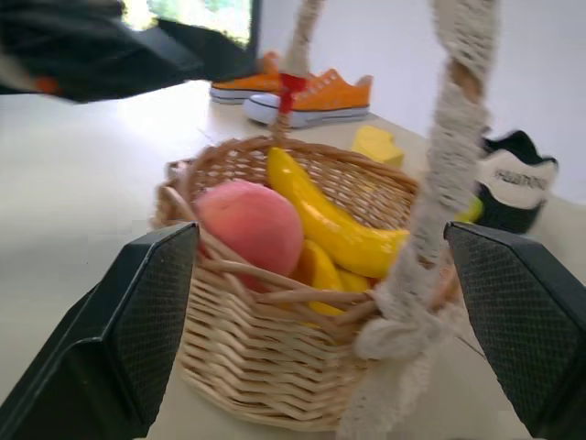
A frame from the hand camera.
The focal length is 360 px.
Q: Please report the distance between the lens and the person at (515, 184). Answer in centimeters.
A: I can't see the person here.
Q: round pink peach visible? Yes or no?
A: yes
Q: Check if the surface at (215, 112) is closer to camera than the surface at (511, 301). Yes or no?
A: no
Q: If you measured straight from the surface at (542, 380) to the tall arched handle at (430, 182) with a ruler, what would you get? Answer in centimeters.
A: I'd say 7 centimetres.
